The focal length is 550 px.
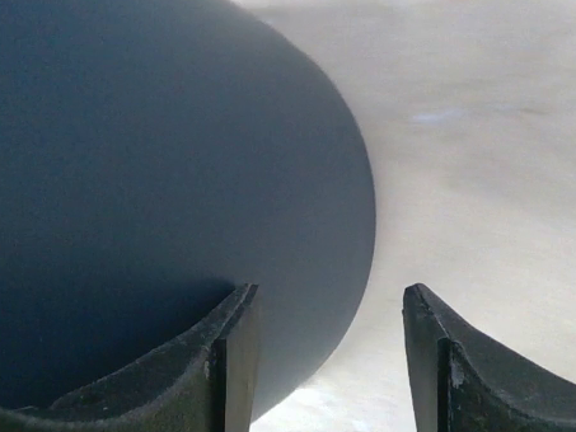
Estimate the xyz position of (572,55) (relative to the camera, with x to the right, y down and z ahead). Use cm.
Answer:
(11.9, -6.7, 22.0)

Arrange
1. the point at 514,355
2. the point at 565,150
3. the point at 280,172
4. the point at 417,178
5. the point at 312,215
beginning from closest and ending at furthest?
1. the point at 514,355
2. the point at 280,172
3. the point at 312,215
4. the point at 565,150
5. the point at 417,178

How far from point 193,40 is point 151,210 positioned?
4.5 centimetres

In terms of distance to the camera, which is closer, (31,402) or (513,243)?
(31,402)

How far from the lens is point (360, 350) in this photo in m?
0.263

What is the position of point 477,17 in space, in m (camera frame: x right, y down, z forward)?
(0.084, -0.088, 0.238)

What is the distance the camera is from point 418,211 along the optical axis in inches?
9.84

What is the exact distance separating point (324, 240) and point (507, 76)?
0.113 meters

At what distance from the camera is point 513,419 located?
0.189 ft

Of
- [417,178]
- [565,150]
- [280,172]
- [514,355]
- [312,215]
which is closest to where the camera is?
[514,355]

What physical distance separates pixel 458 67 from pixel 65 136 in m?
0.190

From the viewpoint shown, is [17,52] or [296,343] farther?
[296,343]

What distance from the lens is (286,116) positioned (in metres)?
0.174

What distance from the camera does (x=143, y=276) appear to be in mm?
116

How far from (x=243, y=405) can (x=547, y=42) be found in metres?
0.196

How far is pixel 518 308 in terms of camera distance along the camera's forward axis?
0.755ft

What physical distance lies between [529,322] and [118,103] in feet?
0.633

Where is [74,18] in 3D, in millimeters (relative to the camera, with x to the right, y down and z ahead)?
(-39, -36, 104)

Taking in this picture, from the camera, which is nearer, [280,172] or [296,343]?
[280,172]

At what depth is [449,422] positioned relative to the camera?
0.290 ft

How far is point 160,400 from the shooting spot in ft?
0.239

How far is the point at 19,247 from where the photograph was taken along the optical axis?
0.095 meters

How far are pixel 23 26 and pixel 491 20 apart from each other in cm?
20.0
